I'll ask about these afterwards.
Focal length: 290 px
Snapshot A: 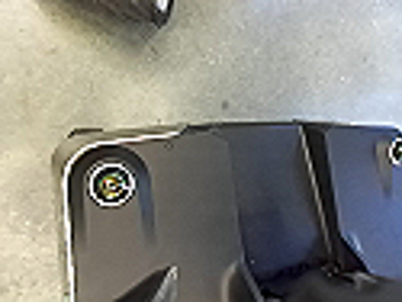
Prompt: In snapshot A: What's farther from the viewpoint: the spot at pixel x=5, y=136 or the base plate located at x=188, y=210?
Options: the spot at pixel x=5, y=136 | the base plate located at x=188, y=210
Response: the spot at pixel x=5, y=136

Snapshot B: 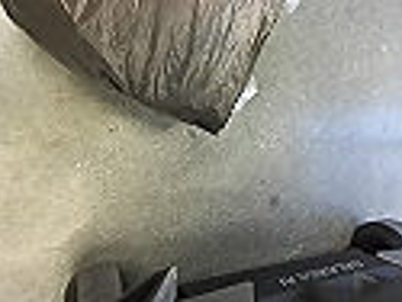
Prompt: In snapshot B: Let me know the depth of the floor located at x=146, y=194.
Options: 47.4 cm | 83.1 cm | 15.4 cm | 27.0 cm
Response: 47.4 cm

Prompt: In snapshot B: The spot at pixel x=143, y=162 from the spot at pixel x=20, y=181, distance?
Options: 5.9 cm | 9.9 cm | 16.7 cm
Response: 16.7 cm

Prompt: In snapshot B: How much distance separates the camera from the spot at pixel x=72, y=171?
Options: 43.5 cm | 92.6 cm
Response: 43.5 cm

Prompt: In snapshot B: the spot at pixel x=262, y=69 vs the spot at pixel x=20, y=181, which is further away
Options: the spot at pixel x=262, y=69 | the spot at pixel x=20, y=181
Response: the spot at pixel x=262, y=69

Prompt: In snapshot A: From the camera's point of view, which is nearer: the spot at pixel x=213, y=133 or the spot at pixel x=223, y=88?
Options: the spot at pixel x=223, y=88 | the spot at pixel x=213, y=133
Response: the spot at pixel x=213, y=133

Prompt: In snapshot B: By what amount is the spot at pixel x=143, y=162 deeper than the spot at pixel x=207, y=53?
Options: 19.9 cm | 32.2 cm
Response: 19.9 cm

